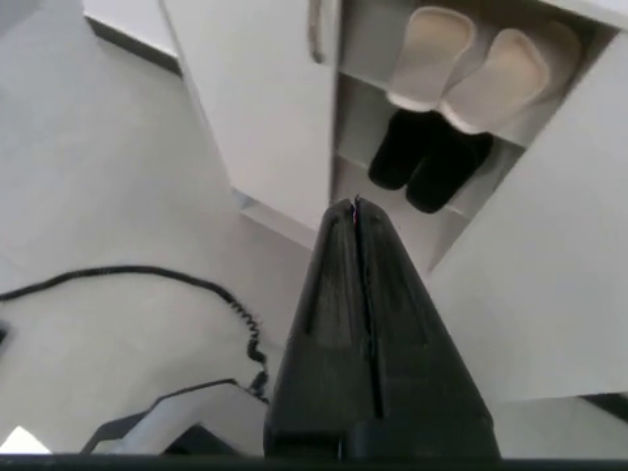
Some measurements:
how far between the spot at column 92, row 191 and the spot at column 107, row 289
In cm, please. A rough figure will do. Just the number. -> 29
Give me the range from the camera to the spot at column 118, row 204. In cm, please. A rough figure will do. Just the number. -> 117
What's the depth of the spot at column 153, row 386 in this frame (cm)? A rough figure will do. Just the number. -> 102
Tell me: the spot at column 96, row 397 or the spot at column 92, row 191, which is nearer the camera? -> spot at column 96, row 397
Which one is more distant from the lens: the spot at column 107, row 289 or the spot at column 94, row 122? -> spot at column 94, row 122
